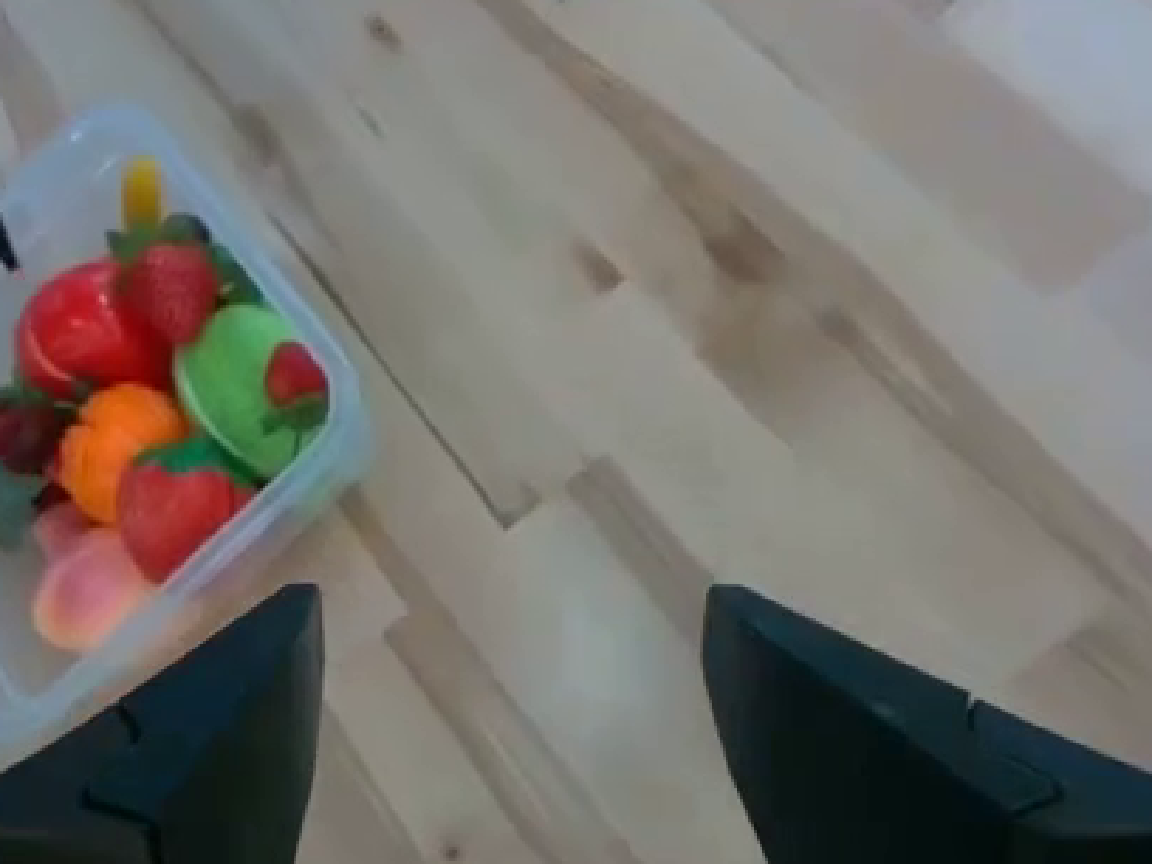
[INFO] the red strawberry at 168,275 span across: 3 cm.
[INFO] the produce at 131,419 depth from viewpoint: 31 cm.
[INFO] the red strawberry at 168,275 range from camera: 31 cm.
